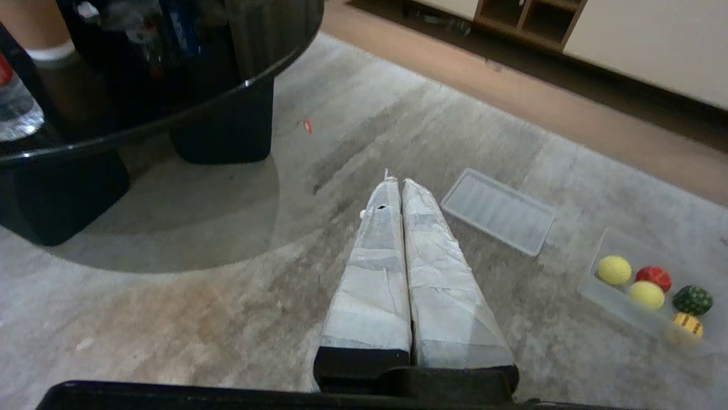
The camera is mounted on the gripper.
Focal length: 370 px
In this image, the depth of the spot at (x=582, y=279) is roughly 86 centimetres.
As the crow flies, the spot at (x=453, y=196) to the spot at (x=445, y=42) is 93 centimetres.
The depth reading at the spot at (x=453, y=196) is 101 centimetres.
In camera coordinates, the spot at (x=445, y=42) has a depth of 161 centimetres.
